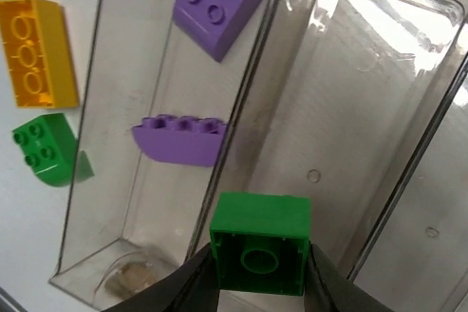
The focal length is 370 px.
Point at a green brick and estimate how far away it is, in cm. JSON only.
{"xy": [260, 232], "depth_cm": 12.1}
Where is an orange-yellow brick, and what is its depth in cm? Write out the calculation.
Pixel: (32, 23)
Edge pixels: (6, 58), (68, 47)
Size in the image = √((68 - 6)² + (58 - 47)²) = 63 px
Real size ≈ 3.9 cm
Distance = focal length · real size / size in the image = 370 · 3.9 / 63 = 22.9 cm
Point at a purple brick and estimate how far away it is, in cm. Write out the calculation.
Pixel: (186, 140)
Edge pixels: (176, 163), (180, 117)
Size in the image = √((180 - 176)² + (163 - 117)²) = 46 px
Real size ≈ 2.6 cm
Distance = focal length · real size / size in the image = 370 · 2.6 / 46 = 20.9 cm
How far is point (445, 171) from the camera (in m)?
0.209
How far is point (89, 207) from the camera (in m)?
0.234
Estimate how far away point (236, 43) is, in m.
0.216
